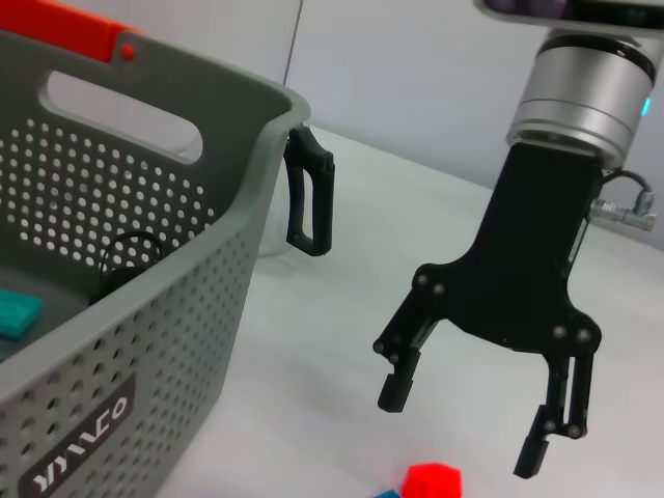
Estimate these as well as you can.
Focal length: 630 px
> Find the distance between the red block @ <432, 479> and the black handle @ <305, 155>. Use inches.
10.8
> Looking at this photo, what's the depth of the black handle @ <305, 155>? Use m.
0.522
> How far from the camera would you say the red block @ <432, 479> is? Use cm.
36.7
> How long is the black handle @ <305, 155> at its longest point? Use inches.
4.4
